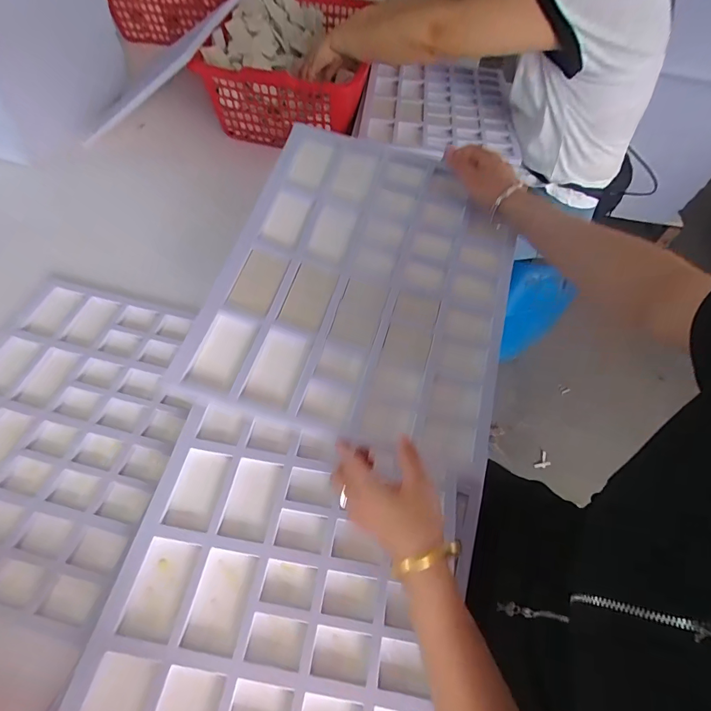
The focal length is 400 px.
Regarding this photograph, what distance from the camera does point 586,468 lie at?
4.171 ft

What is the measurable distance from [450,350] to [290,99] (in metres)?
0.650

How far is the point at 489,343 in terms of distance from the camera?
0.485m

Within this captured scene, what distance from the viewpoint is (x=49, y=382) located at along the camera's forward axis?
570 millimetres

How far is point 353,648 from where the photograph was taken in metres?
0.406

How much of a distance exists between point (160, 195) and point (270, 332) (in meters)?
0.858

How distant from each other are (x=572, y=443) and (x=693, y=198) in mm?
1154

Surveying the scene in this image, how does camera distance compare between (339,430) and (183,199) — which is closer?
(339,430)

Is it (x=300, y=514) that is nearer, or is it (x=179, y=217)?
(x=300, y=514)

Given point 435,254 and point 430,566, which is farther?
point 435,254

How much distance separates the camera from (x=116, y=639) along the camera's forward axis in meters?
0.393

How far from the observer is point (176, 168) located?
102.6 cm

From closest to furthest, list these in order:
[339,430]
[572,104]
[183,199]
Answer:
[339,430]
[572,104]
[183,199]

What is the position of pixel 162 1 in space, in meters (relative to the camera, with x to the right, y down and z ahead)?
(-0.494, -0.909, 1.034)

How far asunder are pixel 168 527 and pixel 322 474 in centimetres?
18.0

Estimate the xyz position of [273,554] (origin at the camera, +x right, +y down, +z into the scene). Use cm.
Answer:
(-9.0, 21.9, 44.3)

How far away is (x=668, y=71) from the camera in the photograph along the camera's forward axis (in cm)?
97.6

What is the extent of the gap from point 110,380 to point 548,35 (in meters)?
0.818

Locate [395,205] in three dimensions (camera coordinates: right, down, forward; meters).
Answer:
(0.056, -0.208, 0.558)

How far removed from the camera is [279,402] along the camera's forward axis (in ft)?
1.415

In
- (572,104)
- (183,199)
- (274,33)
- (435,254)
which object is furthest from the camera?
(183,199)

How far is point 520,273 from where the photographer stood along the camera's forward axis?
1056 mm

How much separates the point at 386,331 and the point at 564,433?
42.74 inches
